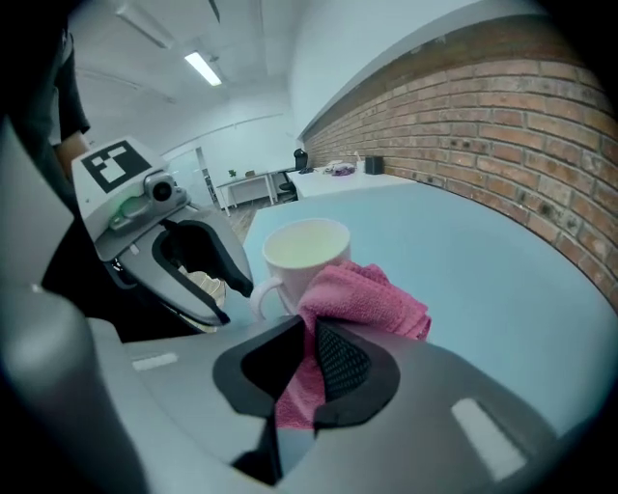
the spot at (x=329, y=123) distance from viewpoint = 1.400 metres
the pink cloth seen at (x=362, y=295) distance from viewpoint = 0.088 metres
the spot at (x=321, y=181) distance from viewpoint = 0.826 metres
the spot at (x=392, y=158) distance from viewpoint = 0.718 metres
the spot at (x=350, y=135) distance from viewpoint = 1.077 metres
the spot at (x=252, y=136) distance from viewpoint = 2.890 metres
